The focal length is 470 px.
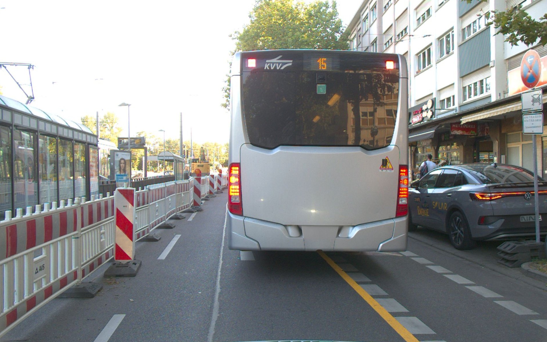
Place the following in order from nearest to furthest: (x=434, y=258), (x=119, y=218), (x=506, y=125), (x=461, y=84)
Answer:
(x=119, y=218), (x=434, y=258), (x=506, y=125), (x=461, y=84)

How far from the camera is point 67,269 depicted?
529 centimetres

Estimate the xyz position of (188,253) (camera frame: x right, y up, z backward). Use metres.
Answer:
(-1.53, -1.42, -8.45)

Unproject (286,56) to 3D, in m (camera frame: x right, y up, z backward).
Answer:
(0.17, 1.48, -6.29)

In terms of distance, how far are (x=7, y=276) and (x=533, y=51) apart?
25.3 ft

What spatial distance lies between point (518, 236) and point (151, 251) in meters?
6.63

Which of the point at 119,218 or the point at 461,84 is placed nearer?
the point at 119,218

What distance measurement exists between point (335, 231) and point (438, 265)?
2445mm

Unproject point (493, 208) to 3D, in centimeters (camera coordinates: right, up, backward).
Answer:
(393, -65, -831)

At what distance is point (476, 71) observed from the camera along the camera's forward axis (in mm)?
21395

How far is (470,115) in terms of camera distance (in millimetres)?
17615

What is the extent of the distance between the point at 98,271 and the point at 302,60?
3939 mm

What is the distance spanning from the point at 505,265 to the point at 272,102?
15.1 feet

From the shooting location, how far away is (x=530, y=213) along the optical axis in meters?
8.25

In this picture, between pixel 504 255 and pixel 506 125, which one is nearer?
pixel 504 255

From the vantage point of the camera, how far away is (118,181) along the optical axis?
22.0 meters

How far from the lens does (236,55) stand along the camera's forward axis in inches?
250

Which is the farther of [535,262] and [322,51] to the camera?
[535,262]

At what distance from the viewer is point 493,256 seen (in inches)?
323

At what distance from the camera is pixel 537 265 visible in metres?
6.96

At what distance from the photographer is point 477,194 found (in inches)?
336

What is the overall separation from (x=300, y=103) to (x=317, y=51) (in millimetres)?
718

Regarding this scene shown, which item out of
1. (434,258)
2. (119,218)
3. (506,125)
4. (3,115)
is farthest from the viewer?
(506,125)
